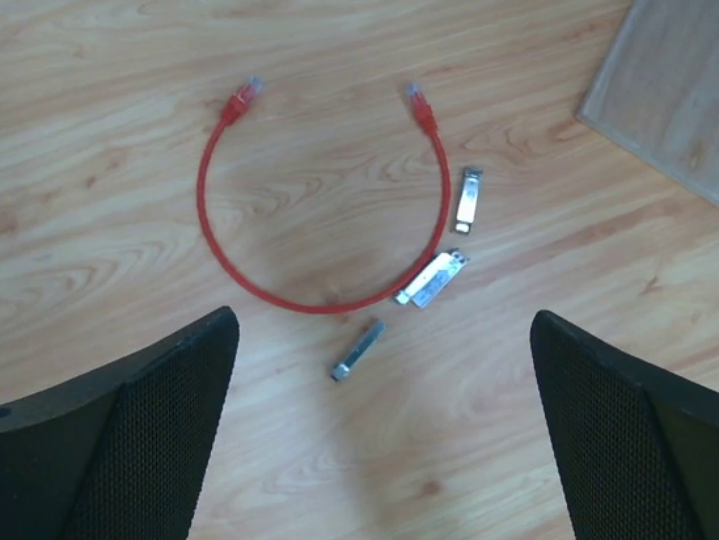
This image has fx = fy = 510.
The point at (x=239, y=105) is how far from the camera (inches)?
15.8 inches.
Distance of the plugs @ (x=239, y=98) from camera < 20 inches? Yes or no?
Yes.
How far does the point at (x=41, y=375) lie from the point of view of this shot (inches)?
15.5 inches.
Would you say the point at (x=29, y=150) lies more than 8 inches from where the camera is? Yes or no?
Yes.
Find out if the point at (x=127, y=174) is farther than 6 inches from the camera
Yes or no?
Yes.
